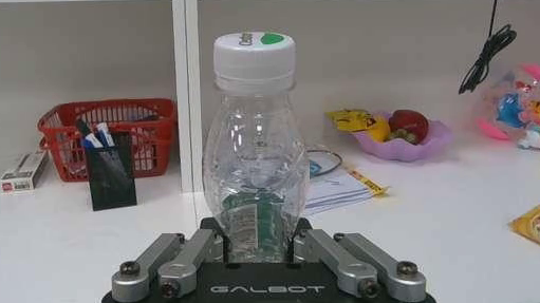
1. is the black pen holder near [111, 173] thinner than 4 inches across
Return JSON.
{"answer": true}
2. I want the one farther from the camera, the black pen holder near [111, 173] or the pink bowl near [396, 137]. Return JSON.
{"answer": "pink bowl"}
